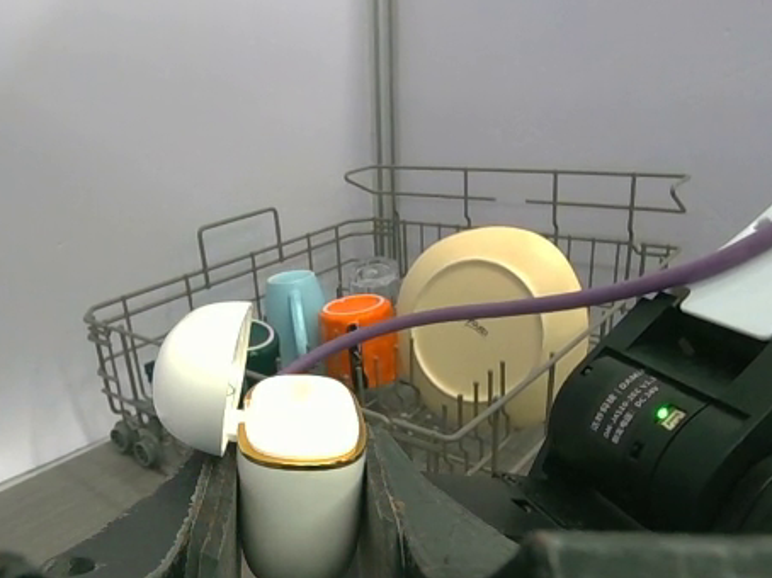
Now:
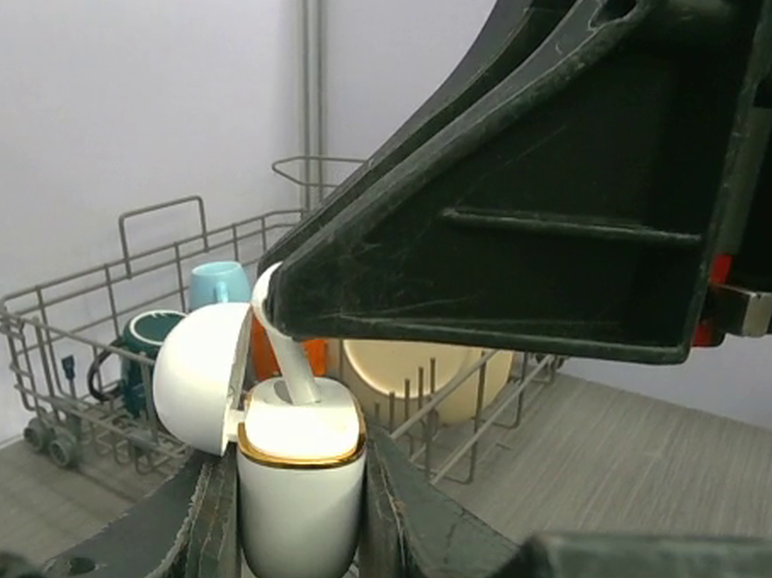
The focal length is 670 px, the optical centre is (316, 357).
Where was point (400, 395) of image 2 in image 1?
[468, 398]
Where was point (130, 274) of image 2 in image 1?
[208, 284]
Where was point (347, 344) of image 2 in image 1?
[417, 349]
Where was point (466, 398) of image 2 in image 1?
[536, 401]
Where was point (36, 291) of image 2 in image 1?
[122, 301]
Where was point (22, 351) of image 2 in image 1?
[109, 357]
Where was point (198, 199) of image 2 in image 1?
[273, 211]
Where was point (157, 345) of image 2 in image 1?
hidden
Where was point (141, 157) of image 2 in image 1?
[219, 172]
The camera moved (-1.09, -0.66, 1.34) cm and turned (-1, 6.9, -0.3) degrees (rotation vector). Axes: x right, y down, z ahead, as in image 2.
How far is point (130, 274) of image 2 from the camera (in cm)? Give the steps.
In image 1: (208, 284)
Lens distortion: small
With the camera's turn undone = (208, 284) rotated by (1, -6.9, 0.3) degrees = (123, 269)
Shift in x = 123 - 130 = -7 px, too small to triangulate
Depth: about 79.4 cm
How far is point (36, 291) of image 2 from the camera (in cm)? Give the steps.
In image 1: (122, 301)
Lens distortion: small
With the camera's turn undone = (122, 301) rotated by (1, -6.9, 0.3) degrees = (31, 285)
Shift in y = 285 - 291 = -6 px, too small to triangulate
Depth: about 69.8 cm
